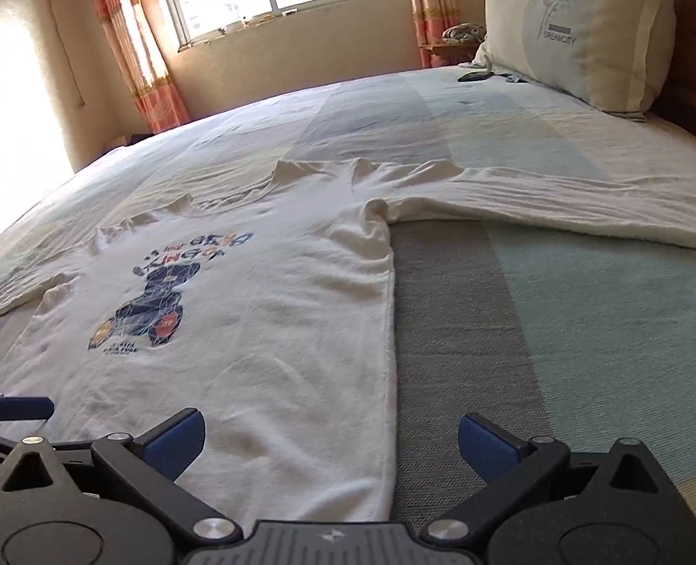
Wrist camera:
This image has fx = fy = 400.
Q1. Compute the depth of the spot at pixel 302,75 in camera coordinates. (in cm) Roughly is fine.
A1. 231 cm

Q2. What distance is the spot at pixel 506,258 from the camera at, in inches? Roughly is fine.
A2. 11 in

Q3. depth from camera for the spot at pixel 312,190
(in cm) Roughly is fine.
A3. 45 cm

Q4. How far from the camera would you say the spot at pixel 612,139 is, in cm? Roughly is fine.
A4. 45 cm

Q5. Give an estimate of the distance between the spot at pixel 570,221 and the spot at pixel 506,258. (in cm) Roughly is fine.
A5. 7 cm

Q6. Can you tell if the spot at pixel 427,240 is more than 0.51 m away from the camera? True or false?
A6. False

